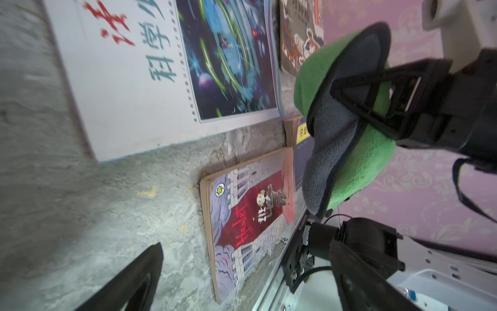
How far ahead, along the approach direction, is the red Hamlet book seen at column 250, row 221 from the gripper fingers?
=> 10.4cm in the pointing direction.
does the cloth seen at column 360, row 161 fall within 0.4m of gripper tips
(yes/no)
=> Yes.
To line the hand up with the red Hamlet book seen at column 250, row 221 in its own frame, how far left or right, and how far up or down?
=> It's 0.5cm right and 9.0cm down.
